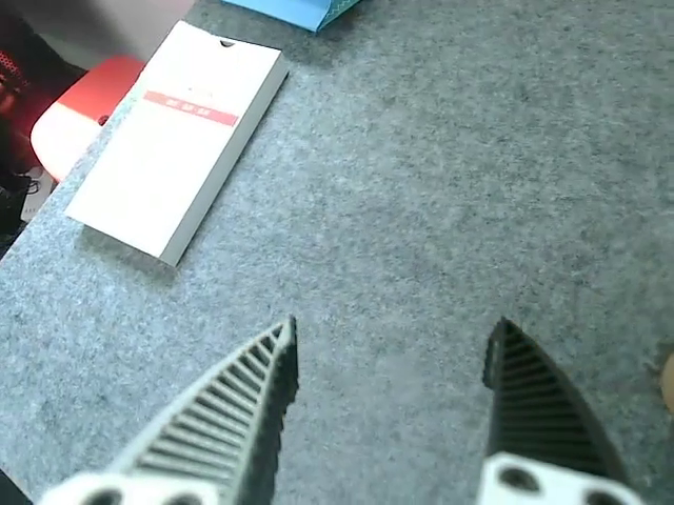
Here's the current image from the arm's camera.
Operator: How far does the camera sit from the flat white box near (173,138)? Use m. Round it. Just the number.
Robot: 0.36
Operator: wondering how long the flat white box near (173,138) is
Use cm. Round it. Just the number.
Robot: 18
